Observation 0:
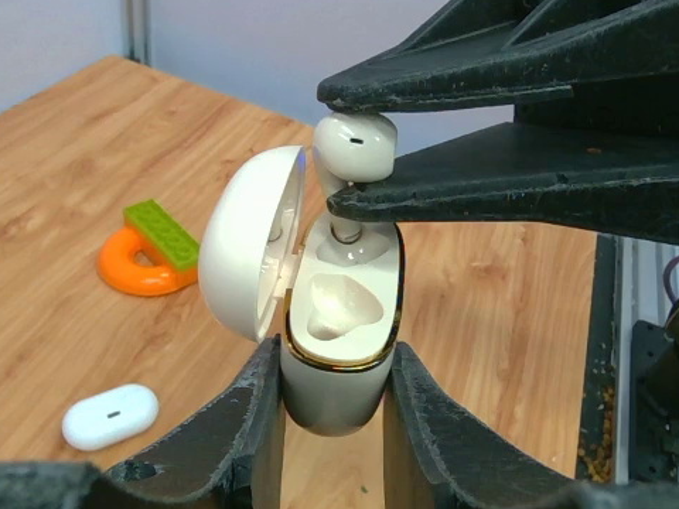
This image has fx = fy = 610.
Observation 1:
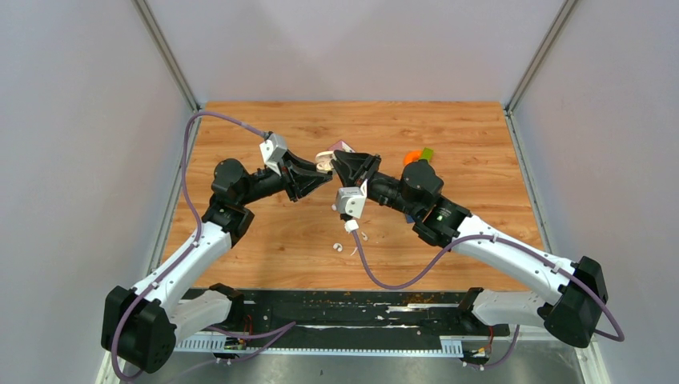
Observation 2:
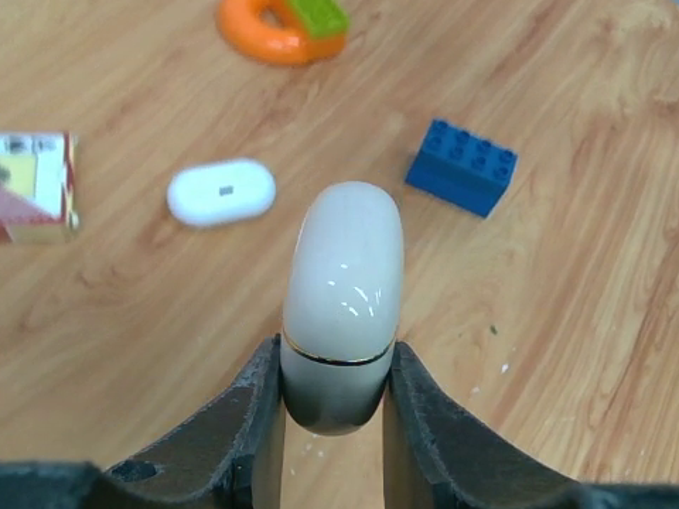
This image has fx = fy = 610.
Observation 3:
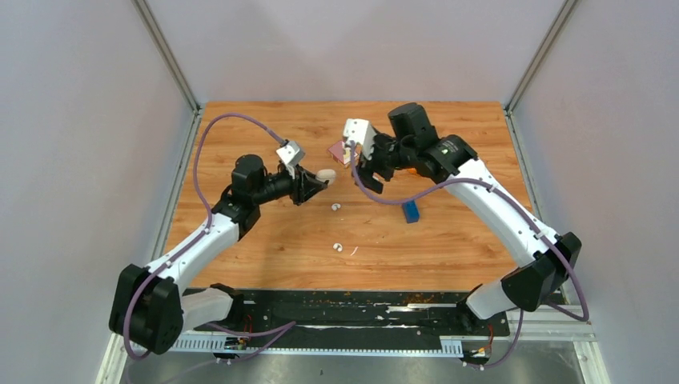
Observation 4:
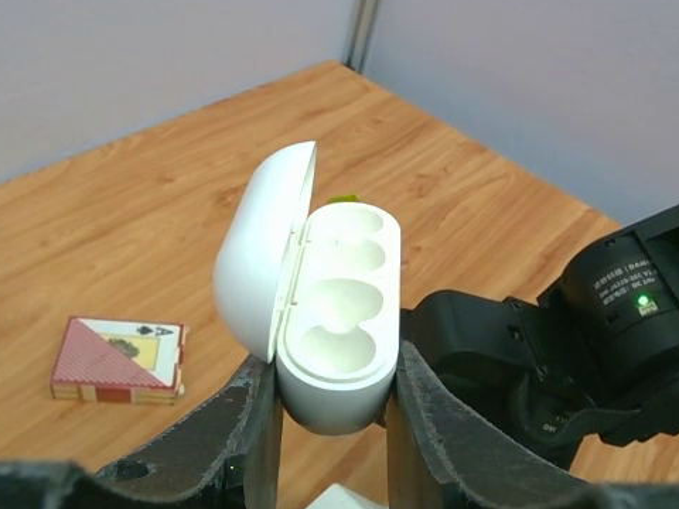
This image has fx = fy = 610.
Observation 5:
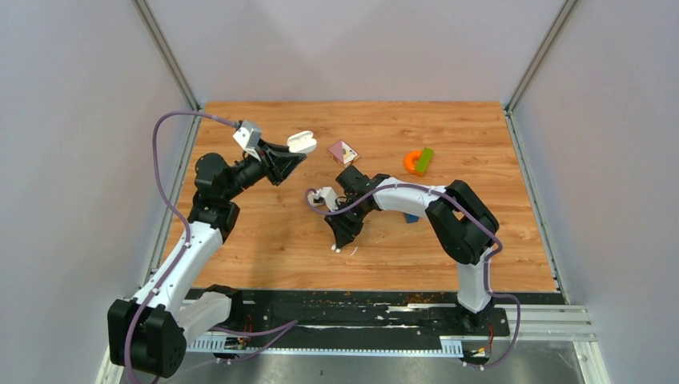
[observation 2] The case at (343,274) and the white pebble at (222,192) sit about 27.4 cm from each other.
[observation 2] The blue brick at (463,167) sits 40.6 cm from the camera.
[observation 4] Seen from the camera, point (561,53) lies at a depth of 79.7 cm.
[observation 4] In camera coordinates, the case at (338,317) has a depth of 12.2 cm.
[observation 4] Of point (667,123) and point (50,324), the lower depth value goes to point (50,324).
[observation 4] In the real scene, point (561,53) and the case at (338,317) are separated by 78.2 cm, point to point.
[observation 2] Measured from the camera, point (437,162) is 41.1 cm away.
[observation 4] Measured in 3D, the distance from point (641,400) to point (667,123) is 61.9 cm.
